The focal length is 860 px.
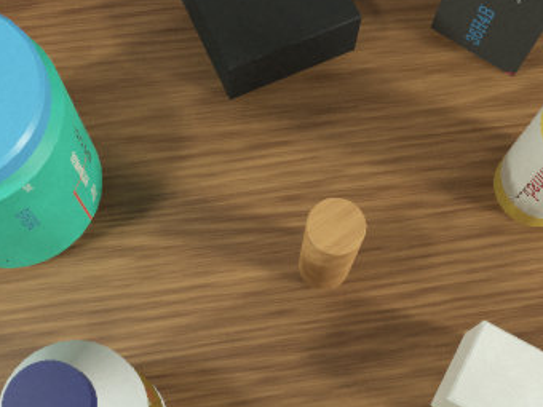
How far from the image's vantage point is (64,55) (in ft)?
1.590

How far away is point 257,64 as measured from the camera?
0.451m

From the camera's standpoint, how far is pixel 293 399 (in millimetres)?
429

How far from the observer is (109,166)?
0.465 meters
